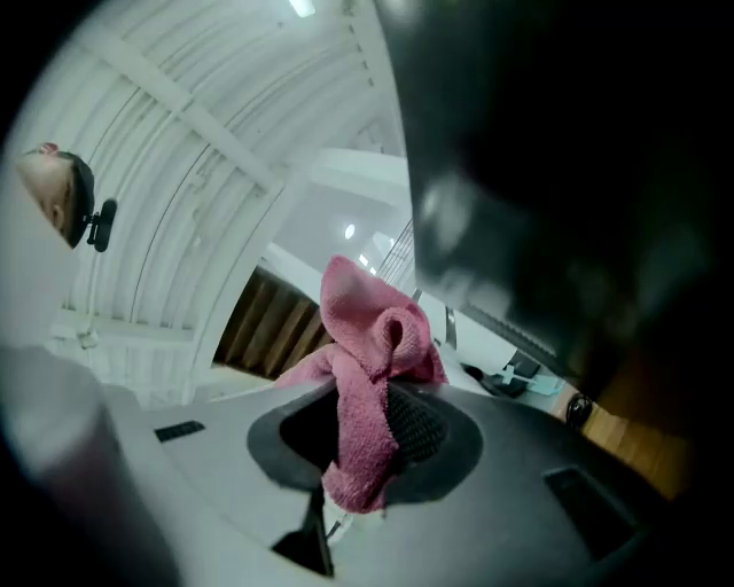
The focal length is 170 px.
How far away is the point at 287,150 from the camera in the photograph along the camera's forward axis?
129.7 centimetres

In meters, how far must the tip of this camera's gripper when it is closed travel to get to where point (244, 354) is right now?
2.33

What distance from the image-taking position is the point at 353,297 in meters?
0.10

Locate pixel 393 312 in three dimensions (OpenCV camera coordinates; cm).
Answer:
(1.6, 1.3, 9.6)

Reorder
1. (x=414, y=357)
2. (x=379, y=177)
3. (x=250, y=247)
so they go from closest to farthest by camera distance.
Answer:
(x=414, y=357)
(x=379, y=177)
(x=250, y=247)

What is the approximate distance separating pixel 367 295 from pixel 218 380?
8.097 feet

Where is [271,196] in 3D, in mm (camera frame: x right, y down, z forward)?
(-926, -917, 1446)

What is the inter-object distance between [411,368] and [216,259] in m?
1.88

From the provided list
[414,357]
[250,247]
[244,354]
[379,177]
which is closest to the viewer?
[414,357]

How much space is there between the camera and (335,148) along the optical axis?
138.0 cm

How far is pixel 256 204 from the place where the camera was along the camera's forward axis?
1375mm

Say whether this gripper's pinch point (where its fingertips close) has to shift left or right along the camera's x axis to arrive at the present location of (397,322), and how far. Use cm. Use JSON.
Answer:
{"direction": "right", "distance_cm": 2.5}

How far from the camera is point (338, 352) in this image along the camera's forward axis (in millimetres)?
100

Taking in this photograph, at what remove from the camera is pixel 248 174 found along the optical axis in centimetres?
116.4

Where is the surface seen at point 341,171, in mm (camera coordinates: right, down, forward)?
(-191, -914, 1168)

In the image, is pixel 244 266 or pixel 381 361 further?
pixel 244 266

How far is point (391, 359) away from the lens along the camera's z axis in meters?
0.09

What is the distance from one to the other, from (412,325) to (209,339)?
198.6 centimetres

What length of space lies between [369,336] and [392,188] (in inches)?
46.53

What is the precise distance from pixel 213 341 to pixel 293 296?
984 mm

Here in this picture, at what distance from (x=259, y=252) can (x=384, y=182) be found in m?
1.20

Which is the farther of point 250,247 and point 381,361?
point 250,247

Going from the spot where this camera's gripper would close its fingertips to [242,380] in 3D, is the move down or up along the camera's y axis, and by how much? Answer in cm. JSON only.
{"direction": "down", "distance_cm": 113.5}

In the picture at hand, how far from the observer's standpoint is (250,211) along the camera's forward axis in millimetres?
1363

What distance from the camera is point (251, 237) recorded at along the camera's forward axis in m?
1.33

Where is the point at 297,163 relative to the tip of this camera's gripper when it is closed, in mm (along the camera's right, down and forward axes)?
(-679, -1328, 1332)

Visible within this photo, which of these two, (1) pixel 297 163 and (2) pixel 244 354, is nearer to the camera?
(1) pixel 297 163
